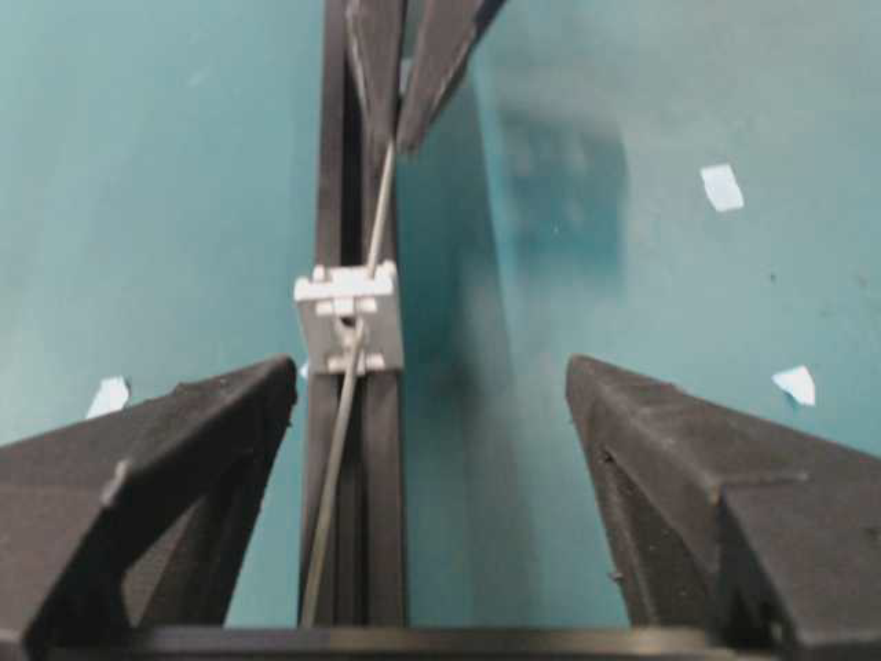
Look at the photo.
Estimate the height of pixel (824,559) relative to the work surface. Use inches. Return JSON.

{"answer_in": 5.3}

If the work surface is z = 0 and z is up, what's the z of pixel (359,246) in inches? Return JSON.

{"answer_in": 1.3}

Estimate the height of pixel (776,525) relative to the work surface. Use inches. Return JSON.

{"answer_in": 5.2}

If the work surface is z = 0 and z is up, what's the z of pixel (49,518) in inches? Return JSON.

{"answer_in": 5.3}

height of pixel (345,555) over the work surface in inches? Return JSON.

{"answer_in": 1.4}

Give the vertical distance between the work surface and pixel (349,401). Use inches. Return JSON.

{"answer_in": 1.5}

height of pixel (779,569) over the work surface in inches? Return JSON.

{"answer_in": 5.3}

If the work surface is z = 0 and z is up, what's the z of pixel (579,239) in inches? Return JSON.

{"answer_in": 0.0}

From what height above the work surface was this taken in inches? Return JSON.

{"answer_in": 7.7}

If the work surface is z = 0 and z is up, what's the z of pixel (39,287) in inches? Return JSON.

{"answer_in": 0.0}

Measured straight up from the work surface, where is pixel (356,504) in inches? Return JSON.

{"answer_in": 1.3}

